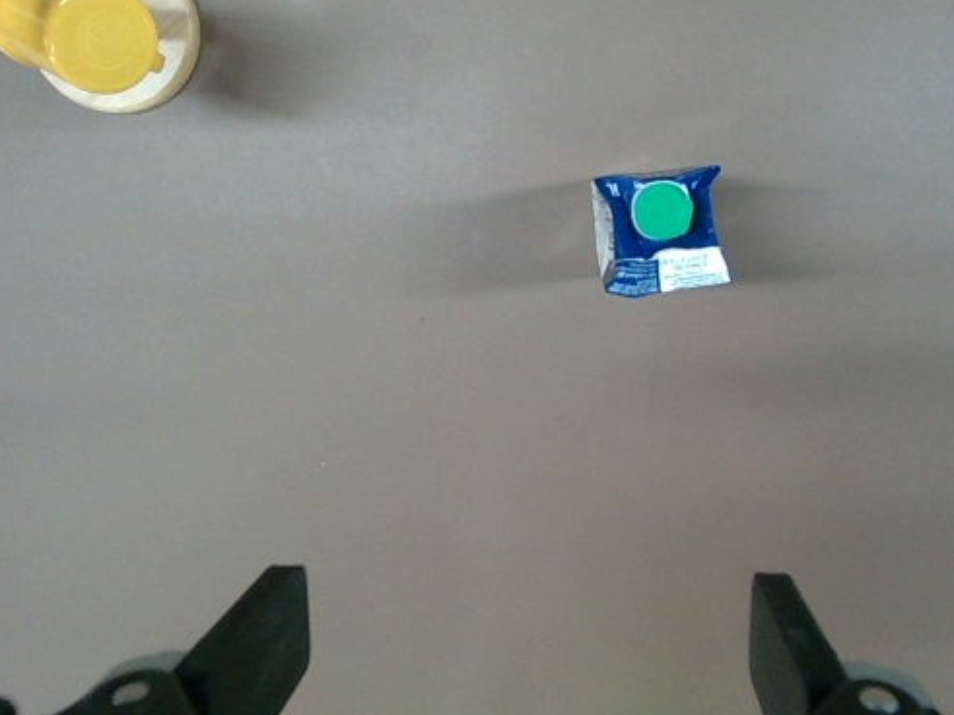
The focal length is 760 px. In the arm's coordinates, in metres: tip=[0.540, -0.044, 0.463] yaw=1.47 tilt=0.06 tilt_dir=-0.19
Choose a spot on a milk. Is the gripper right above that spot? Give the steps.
Milk: pixel (657, 234)
Where the gripper would land: (570, 318)
Offset right in the image ≈ 0.054 m
Offset up in the image ≈ 0.074 m
Image right, in the arm's axes = (cos(yaw), sin(yaw)) = (cos(1.47), sin(1.47)) = (0.101, 0.995)
Image up, in the arm's axes = (-sin(yaw), cos(yaw)) = (-0.995, 0.101)
Move = offset right · image right + offset up · image up = 0.054 · (0.101, 0.995) + 0.074 · (-0.995, 0.101) = (-0.068, 0.061) m
Target = tip + move = (0.540, -0.044) + (-0.068, 0.061) = (0.472, 0.017) m
Distance to move = √((-0.068)² + 0.061²) = 0.091 m
Lined up (within 0.02 m)? 0.091 ≥ 0.02, so no
